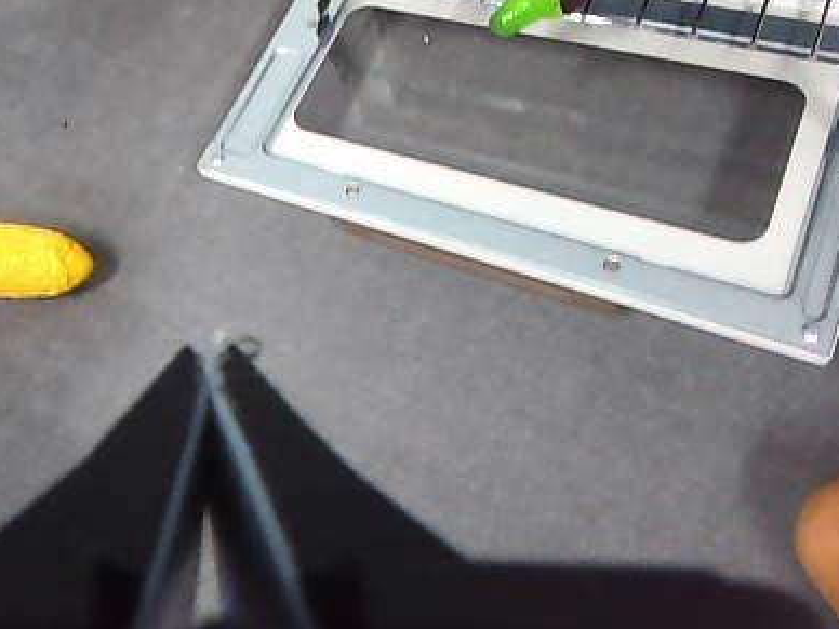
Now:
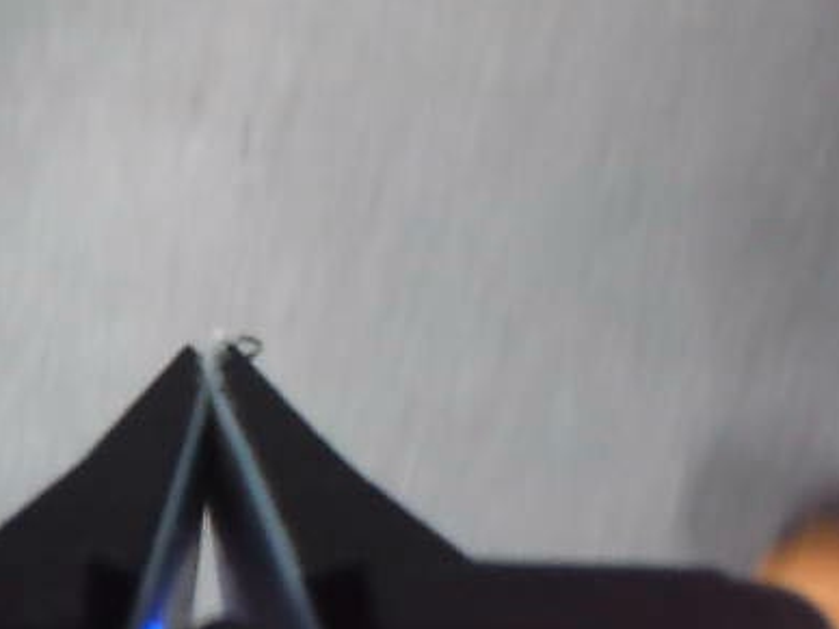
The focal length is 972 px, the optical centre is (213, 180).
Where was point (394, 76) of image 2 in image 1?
[492, 178]
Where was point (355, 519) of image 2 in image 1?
on the gripper
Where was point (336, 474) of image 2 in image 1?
on the gripper
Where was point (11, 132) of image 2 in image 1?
[196, 214]
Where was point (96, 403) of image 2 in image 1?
hidden
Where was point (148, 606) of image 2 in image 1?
on the gripper
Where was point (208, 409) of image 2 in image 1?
on the gripper
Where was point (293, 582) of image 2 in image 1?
on the gripper
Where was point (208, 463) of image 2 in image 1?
on the gripper
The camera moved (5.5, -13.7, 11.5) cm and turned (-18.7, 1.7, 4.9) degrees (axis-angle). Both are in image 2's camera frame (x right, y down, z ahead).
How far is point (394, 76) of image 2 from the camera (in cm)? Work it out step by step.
Same point in image 1: (492, 178)
Lens distortion: small
Corrected for the turn = (492, 178) rotated by (18.7, -1.7, -4.9) degrees = (461, -174)
Disparity in y = -174 - 76 = -250 px
Pixels from centre = -174 - 180 = -354 px
Depth = (focal length * move down - pixels from centre * move ahead) / disparity = (972 * (-13.7) - (-354) * 11.5) / (-250) = (-13316.4 - (-4071)) / (-250) = -9245.4 / (-250) = 37.0 cm
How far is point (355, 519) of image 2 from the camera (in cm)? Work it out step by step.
Same point in image 1: it moves with the camera, so can't triangulate
Estimated depth: about 8.6 cm
